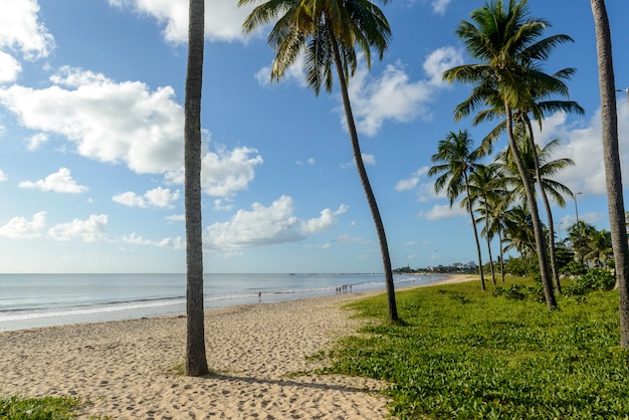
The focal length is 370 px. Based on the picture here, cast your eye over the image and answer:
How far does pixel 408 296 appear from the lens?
25.1 m

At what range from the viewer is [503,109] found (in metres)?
18.2

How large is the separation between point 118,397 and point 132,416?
1.25 metres

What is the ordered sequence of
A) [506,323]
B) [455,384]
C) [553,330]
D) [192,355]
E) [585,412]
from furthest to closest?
[506,323] → [553,330] → [192,355] → [455,384] → [585,412]

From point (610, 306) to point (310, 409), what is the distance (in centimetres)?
1271

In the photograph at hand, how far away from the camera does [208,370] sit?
26.2 ft

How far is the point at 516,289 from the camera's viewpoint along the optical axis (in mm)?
20359

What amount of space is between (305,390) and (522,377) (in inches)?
152

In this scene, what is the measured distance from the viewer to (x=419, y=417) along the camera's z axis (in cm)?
516

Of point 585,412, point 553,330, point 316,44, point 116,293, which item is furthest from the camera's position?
point 116,293

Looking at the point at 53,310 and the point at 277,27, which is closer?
the point at 277,27

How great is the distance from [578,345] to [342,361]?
219 inches

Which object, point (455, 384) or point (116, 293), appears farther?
point (116, 293)

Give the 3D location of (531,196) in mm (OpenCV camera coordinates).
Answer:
(9126, -572, 15609)

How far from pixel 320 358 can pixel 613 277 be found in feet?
58.2

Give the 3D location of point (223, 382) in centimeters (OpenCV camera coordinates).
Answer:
(-178, 338, 727)

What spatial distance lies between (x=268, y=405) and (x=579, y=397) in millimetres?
4668

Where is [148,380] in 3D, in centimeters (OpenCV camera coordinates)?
(-344, 352, 765)

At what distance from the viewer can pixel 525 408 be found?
17.0 feet

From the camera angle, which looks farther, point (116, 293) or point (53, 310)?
point (116, 293)

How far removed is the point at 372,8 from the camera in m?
14.6

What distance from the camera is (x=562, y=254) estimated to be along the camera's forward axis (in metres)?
44.6

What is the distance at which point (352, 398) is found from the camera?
20.1 ft
